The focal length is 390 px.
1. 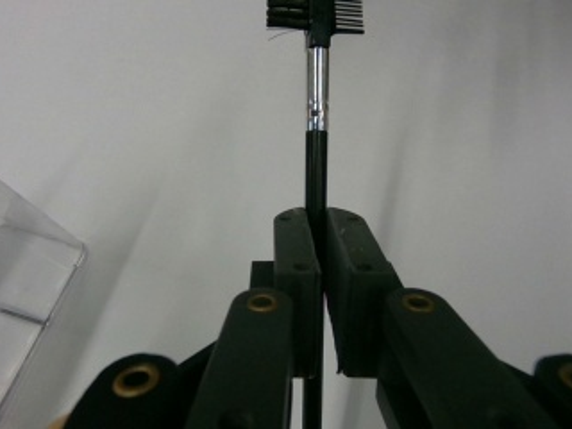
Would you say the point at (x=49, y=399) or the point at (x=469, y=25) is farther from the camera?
The point at (x=469, y=25)
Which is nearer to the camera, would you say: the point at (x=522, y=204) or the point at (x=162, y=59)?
The point at (x=522, y=204)
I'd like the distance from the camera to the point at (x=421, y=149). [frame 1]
~21.8 cm
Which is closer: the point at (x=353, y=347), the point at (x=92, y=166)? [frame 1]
The point at (x=353, y=347)
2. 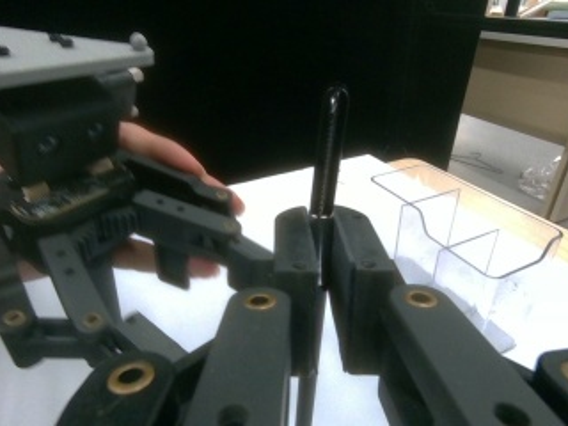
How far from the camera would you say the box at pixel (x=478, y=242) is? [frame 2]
~28.1 cm
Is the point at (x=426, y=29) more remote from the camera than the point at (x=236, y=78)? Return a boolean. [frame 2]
True
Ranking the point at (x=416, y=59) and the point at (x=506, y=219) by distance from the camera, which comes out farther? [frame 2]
The point at (x=416, y=59)
